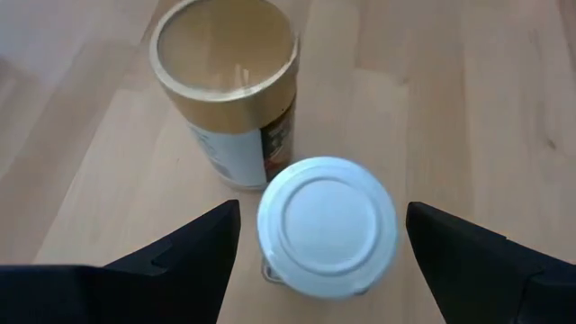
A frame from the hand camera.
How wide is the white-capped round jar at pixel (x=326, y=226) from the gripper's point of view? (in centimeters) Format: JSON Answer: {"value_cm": 4.2}
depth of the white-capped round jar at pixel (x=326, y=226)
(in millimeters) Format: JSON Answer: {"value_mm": 88}
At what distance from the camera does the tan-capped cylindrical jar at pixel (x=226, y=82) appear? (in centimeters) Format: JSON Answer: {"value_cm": 11.1}
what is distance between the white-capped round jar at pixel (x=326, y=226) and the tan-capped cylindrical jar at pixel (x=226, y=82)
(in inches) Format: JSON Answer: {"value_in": 2.6}
